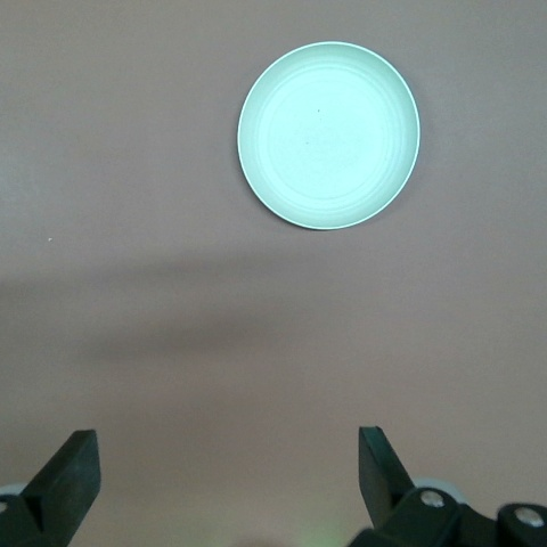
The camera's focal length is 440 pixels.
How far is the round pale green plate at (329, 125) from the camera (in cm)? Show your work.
Actual size ≈ 22.5 cm
Opposite edges: (328, 42), (328, 228)
Apparent size = 228 - 42 = 186 px
Depth = focal length · actual size / apparent size = 440 · 22.5 / 186 = 53.2 cm
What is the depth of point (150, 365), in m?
0.635
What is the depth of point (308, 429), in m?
0.640
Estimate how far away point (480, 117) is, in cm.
55.0
